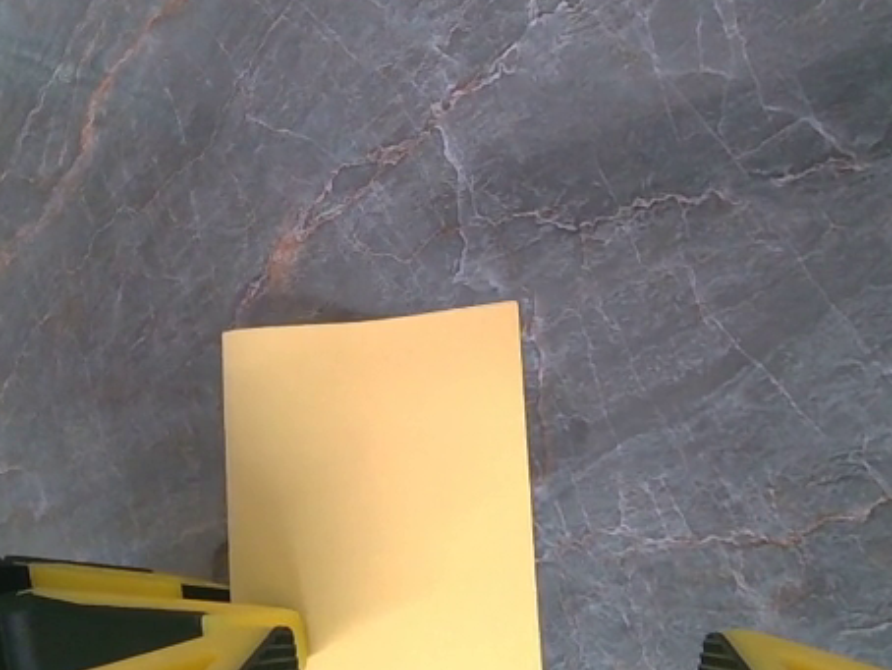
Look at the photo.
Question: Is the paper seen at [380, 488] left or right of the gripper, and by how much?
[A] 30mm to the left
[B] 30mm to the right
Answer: A

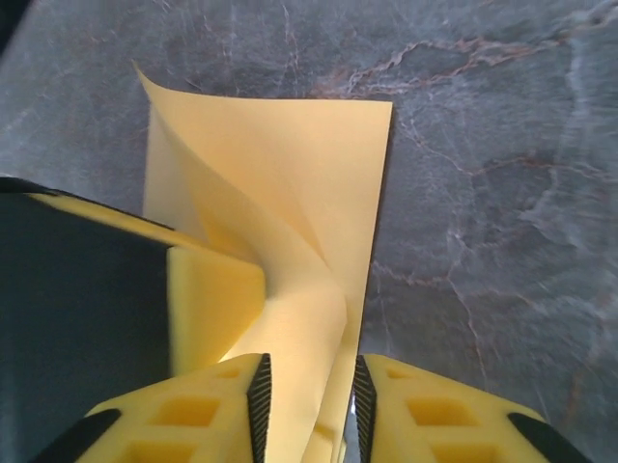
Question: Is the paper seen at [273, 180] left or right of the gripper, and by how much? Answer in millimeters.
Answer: 13mm to the left.

